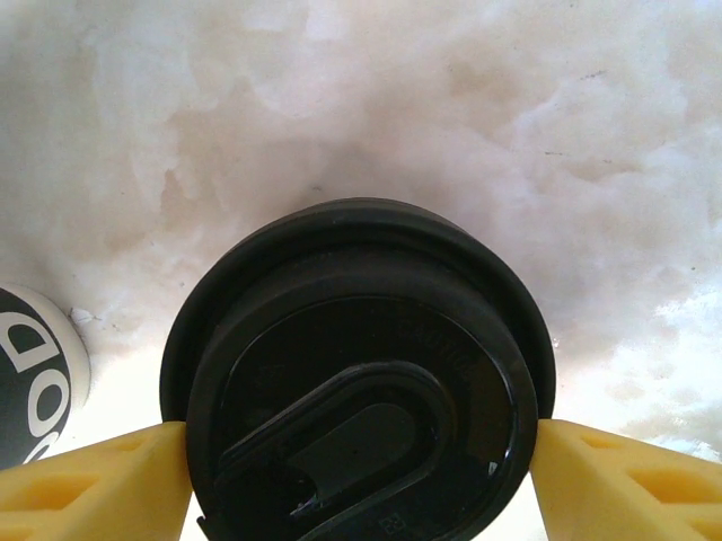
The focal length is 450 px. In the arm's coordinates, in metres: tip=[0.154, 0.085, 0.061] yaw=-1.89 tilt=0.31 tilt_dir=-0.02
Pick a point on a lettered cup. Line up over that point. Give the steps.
Lettered cup: at (32, 378)
Going straight down, the gripper lands at: (364, 442)
Error right in the picture: about -0.099 m
Error up in the picture: about 0.001 m
Picture right, in the arm's axes = (cos(yaw), sin(yaw)) = (cos(-1.89), sin(-1.89)) = (-0.314, -0.949)
Picture up, in the arm's axes = (-sin(yaw), cos(yaw)) = (0.949, -0.314)
Move = error right * picture right + error up * picture up = -0.099 * (-0.314, -0.949) + 0.001 * (0.949, -0.314) = (0.032, 0.094) m
New position = tip + move = (0.154, 0.085) + (0.032, 0.094) = (0.186, 0.179) m
Length of the move = sqrt(0.032^2 + 0.094^2) = 0.099 m
Already lined up (within 0.02 m)? 0.099 >= 0.02, so no
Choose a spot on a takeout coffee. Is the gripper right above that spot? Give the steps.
Takeout coffee: at (361, 372)
Going straight down, the gripper lands at: (364, 442)
Error right in the picture: about -0.001 m
Error up in the picture: about 0.018 m
Picture right, in the arm's axes = (cos(yaw), sin(yaw)) = (cos(-1.89), sin(-1.89)) = (-0.314, -0.949)
Picture up, in the arm's axes = (-sin(yaw), cos(yaw)) = (0.949, -0.314)
Move = error right * picture right + error up * picture up = -0.001 * (-0.314, -0.949) + 0.018 * (0.949, -0.314) = (0.017, -0.005) m
New position = tip + move = (0.154, 0.085) + (0.017, -0.005) = (0.171, 0.080) m
Length of the move = sqrt(0.017^2 + (-0.005)^2) = 0.018 m
Lined up (within 0.02 m)? 0.018 < 0.02, so yes
